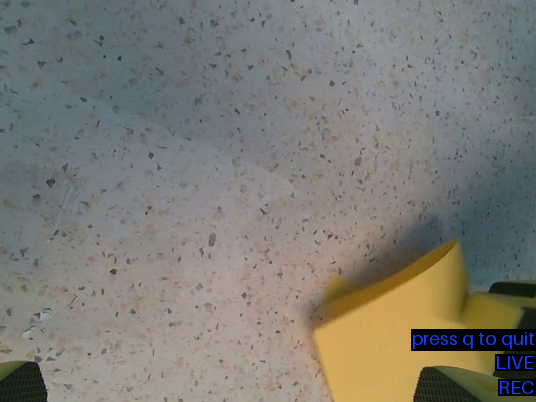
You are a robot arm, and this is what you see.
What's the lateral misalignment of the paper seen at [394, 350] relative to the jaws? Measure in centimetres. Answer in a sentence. I need to move sideways to line up with the paper seen at [394, 350], and the move is 8.3 cm right.
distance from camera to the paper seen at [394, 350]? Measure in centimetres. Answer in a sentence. Seen from the camera, the paper seen at [394, 350] lies at a depth of 19.4 cm.
